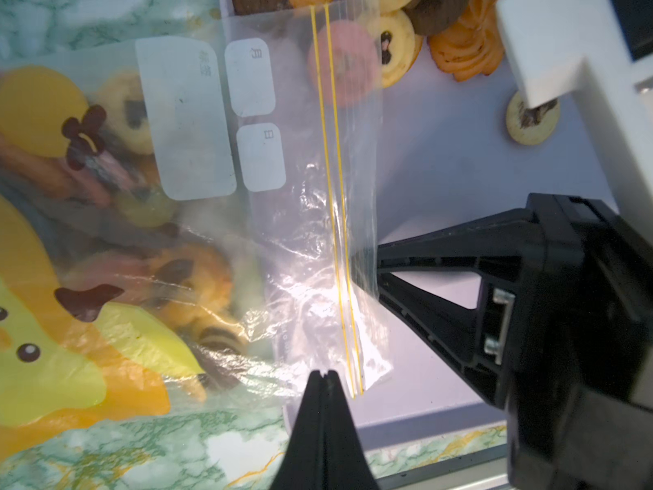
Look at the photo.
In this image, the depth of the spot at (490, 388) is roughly 108 millimeters.
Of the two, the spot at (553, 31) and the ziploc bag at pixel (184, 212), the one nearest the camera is the spot at (553, 31).
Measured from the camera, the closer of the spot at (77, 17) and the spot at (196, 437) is the spot at (77, 17).
